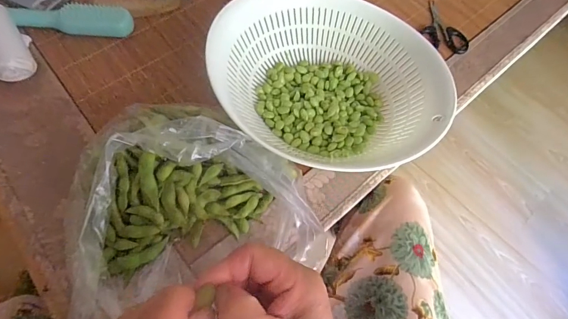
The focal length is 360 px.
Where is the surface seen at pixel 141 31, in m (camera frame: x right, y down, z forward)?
(-0.216, -0.195, 0.534)

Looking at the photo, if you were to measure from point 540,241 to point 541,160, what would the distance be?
24.9 centimetres

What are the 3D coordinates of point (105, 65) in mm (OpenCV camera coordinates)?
(-254, -135, 505)

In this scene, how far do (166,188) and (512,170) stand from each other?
1014 mm

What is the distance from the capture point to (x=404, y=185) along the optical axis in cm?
49.1

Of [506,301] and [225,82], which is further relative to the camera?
[506,301]

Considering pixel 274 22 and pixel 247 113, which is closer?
pixel 247 113

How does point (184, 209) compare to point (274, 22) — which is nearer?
point (184, 209)

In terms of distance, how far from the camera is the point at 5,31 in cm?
47.0

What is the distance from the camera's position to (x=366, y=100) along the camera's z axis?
0.472 meters

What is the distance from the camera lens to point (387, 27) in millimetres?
457

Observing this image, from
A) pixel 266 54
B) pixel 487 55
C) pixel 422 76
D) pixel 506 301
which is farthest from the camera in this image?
pixel 506 301

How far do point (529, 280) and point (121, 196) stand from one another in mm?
996

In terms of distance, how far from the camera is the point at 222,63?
16.34 inches

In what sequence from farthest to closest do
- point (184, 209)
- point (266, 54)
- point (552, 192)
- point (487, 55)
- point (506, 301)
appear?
point (552, 192) > point (506, 301) > point (487, 55) > point (266, 54) > point (184, 209)

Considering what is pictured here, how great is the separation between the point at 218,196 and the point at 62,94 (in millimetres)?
267

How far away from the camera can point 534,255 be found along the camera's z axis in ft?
3.075

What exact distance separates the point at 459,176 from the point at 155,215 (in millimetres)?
881

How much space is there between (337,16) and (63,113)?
0.386 metres

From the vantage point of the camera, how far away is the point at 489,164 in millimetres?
1021

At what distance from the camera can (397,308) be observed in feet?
1.373

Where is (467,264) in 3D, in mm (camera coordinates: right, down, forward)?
(472, 267, 922)

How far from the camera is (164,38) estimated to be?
0.530 metres
